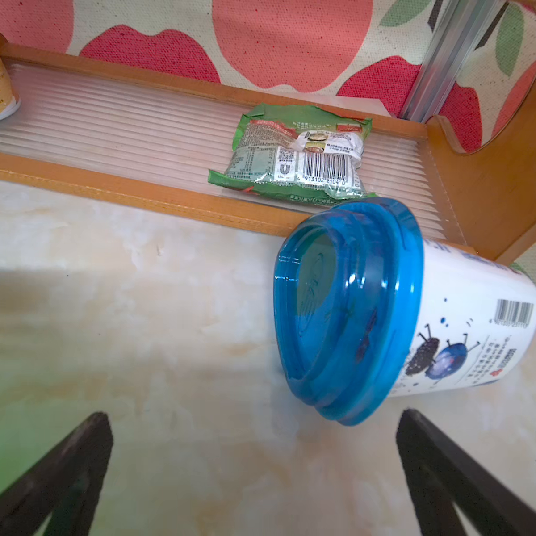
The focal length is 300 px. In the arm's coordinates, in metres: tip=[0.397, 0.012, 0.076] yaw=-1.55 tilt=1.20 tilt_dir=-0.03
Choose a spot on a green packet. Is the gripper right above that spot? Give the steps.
Green packet: pixel (297, 146)
Where the gripper would land: (236, 468)
Offset right in the picture: about 0.039 m
Offset up in the picture: about 0.200 m
Picture right, in the arm's axes = (cos(yaw), sin(yaw)) = (cos(-1.55), sin(-1.55)) = (0.021, -1.000)
Picture up, in the arm's axes = (-sin(yaw), cos(yaw)) = (1.000, 0.021)
Move = offset right * picture right + offset up * picture up = 0.039 * (0.021, -1.000) + 0.200 * (1.000, 0.021) = (0.201, -0.035) m
New position = tip + move = (0.397, 0.012) + (0.201, -0.035) = (0.598, -0.023) m
Length of the move = sqrt(0.201^2 + (-0.035)^2) = 0.204 m
Lined up (within 0.02 m)? 0.204 >= 0.02, so no
